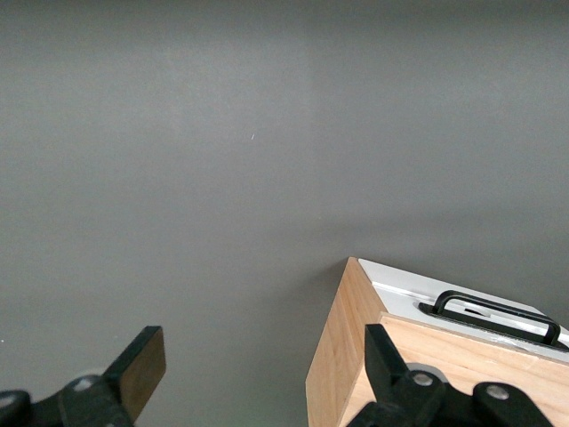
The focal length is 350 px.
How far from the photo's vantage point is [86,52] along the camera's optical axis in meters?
0.519

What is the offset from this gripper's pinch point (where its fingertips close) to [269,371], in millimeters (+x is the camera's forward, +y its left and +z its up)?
(469, 22, -222)

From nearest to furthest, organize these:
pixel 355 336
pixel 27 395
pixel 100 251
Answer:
pixel 27 395 → pixel 355 336 → pixel 100 251

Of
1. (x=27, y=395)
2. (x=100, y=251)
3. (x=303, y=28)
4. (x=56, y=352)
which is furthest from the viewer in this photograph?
(x=56, y=352)

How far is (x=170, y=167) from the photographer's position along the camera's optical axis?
1.821 feet

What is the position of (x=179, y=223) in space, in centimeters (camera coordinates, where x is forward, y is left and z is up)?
(57.5, 18.0, -1.1)

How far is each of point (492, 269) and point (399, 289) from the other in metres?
0.231

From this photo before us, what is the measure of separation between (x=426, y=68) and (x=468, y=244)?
0.295m

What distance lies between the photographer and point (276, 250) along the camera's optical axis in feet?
1.918

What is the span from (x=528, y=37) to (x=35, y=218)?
0.835 metres

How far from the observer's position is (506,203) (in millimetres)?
569

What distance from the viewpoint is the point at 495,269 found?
0.592m

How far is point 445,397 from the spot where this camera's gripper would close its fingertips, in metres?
0.086

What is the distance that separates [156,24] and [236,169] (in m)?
0.245

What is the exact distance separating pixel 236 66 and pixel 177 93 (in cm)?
10.0

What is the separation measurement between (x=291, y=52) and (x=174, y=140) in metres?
0.226

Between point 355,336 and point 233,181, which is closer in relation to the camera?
point 355,336

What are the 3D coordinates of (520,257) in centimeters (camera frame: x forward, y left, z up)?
(58.8, -40.2, -6.9)

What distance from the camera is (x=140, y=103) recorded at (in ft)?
1.754

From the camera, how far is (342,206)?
569 millimetres

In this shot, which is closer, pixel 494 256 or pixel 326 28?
pixel 326 28

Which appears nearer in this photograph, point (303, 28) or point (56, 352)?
point (303, 28)

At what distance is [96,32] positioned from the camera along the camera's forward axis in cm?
51.4

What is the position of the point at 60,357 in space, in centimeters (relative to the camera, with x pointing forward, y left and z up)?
(62.7, 41.7, -25.7)

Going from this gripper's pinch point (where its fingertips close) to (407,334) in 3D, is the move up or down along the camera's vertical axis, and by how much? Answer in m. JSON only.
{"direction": "down", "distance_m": 0.069}

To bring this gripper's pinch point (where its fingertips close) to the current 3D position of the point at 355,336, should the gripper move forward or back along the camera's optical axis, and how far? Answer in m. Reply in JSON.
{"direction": "forward", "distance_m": 0.282}

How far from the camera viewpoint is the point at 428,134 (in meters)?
0.546
